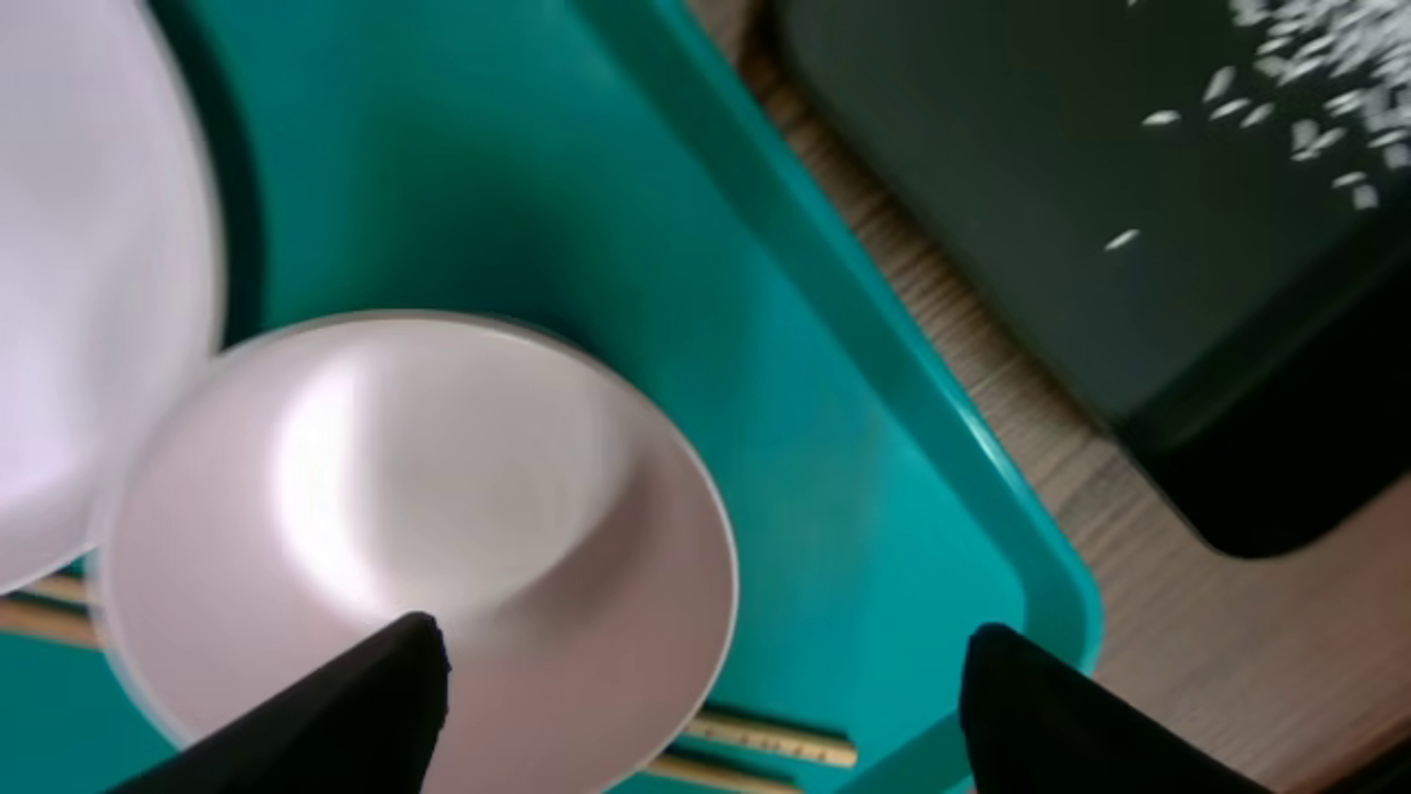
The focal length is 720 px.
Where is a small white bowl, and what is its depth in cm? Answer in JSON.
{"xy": [408, 462], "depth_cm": 17.3}
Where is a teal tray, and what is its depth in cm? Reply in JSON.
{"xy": [516, 162], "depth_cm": 15.8}
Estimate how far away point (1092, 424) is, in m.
0.20
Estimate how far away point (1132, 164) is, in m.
0.17
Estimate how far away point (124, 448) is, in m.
0.16
